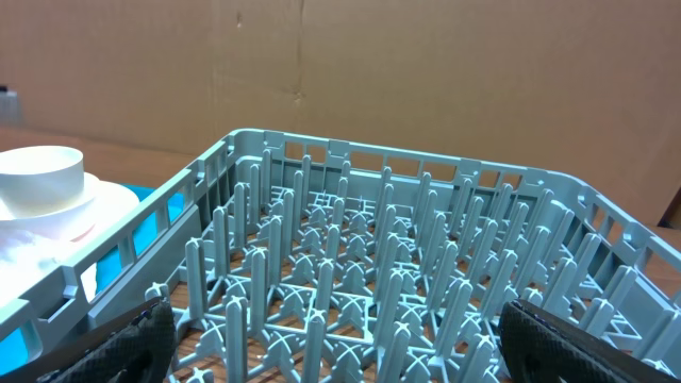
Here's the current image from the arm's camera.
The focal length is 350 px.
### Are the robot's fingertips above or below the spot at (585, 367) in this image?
above

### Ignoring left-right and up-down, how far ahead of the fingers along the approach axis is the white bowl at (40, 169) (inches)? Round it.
10 inches

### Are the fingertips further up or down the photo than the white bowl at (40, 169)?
down

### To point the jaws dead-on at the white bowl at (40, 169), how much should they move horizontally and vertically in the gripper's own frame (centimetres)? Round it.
30 centimetres to the left, then 5 centimetres down

